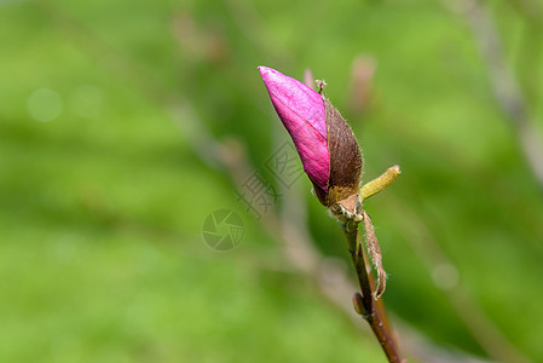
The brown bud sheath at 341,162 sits 24.1 cm from the camera.
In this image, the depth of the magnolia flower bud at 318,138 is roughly 24.3 cm.
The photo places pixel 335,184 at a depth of 24.5 cm.
